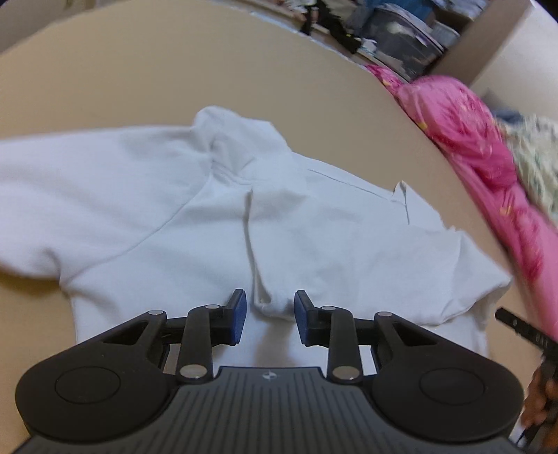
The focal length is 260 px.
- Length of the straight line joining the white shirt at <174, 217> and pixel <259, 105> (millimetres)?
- 249 millimetres
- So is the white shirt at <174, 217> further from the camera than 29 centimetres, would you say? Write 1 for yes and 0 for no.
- 0
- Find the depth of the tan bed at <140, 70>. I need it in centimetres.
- 27.3 centimetres
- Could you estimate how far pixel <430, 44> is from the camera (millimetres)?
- 1331 millimetres
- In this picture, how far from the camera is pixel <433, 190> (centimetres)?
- 50.3 centimetres
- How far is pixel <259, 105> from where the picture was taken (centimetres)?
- 33.8 centimetres
